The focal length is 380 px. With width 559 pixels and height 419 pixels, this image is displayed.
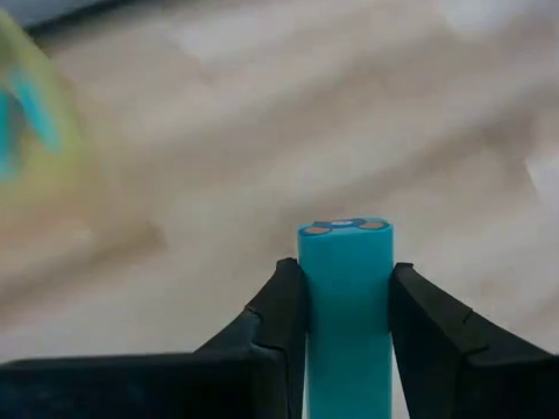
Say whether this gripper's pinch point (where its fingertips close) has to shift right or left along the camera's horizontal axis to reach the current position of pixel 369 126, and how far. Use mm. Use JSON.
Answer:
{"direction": "right", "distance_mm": 58}

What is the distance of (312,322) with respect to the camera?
0.092 metres

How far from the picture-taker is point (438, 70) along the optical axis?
1.069 feet

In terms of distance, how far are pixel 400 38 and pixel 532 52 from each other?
0.410 ft

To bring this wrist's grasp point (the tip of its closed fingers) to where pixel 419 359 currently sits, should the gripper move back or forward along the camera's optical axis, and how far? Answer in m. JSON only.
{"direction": "back", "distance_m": 0.033}

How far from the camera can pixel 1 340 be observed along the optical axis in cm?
31.1

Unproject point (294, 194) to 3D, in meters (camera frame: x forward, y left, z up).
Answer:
(0.316, -0.013, 0.012)

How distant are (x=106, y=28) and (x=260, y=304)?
0.349 m

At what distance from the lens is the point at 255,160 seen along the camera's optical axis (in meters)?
0.322

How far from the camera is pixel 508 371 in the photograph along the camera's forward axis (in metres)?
0.046

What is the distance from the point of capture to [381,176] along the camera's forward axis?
315 mm

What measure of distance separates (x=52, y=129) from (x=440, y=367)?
1.168 ft

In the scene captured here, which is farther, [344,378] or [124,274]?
[124,274]

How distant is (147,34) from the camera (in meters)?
0.339

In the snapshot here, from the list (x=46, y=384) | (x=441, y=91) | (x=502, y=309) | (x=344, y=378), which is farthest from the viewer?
(x=441, y=91)

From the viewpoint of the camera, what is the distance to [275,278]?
3.61 inches

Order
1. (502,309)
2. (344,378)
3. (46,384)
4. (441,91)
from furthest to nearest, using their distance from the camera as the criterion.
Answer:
(441,91), (502,309), (344,378), (46,384)

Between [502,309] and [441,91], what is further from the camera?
[441,91]

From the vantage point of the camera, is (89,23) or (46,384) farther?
(89,23)

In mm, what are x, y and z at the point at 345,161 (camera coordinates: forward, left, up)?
(318, -57, 41)

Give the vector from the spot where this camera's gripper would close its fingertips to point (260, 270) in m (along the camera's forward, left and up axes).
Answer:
(0.202, 0.036, -0.030)

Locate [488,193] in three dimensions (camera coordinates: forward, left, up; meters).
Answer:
(0.310, -0.181, 0.014)

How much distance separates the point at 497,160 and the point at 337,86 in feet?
0.510

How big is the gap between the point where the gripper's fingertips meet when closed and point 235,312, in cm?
21.5

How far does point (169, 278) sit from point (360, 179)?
0.578 feet

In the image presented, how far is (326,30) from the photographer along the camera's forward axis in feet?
1.097

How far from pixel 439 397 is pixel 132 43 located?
0.361 m
